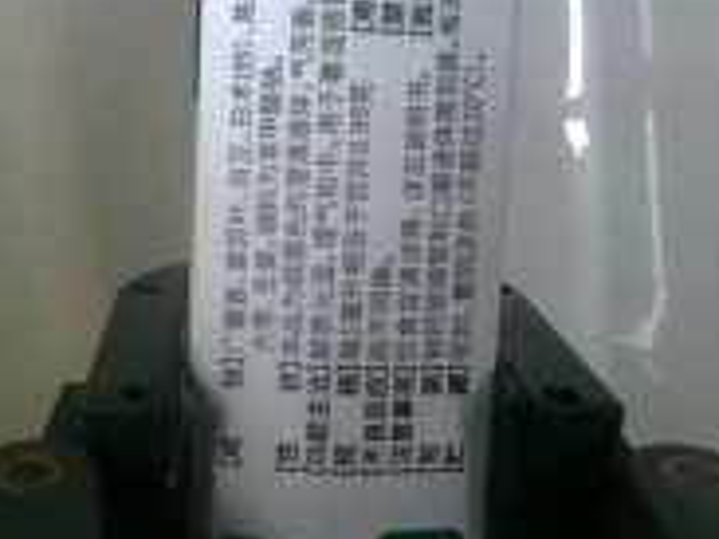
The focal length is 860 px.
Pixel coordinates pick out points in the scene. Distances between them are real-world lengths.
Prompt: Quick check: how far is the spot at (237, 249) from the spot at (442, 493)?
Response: 3.0 centimeters.

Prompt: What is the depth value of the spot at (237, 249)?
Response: 7.7 centimeters.

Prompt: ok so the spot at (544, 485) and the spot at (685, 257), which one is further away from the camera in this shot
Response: The spot at (685, 257).

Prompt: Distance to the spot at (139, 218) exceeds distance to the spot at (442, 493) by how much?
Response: 10.1 centimeters.

